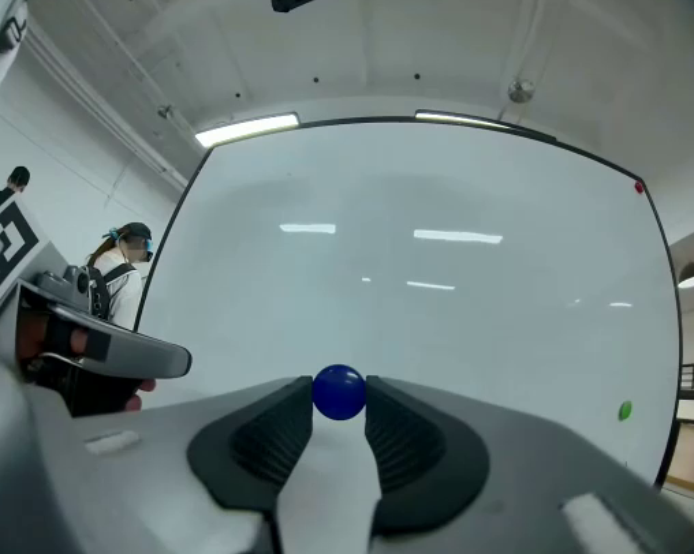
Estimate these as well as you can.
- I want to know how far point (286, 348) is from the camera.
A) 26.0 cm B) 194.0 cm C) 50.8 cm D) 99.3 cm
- A
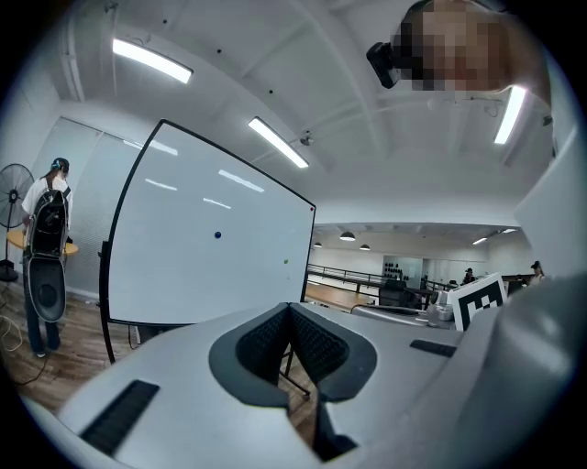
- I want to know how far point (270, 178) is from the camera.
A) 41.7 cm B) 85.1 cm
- B
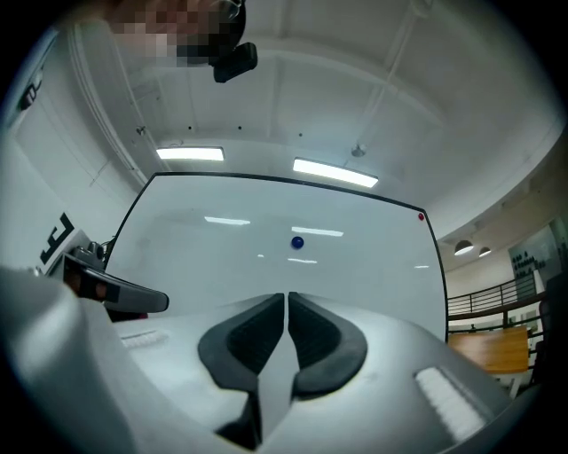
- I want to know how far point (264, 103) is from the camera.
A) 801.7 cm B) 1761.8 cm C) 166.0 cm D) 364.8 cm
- C
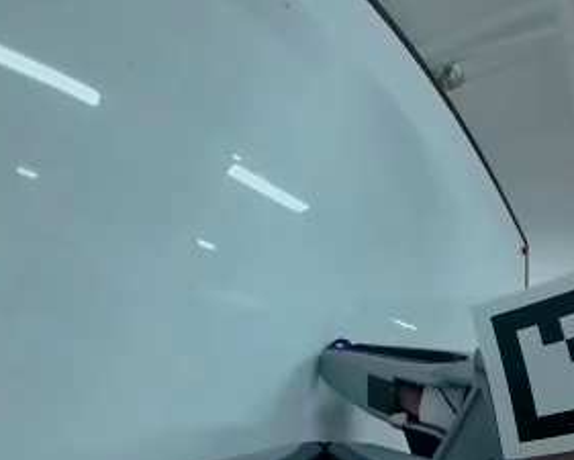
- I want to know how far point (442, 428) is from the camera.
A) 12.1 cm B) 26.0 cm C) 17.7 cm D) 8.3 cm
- A
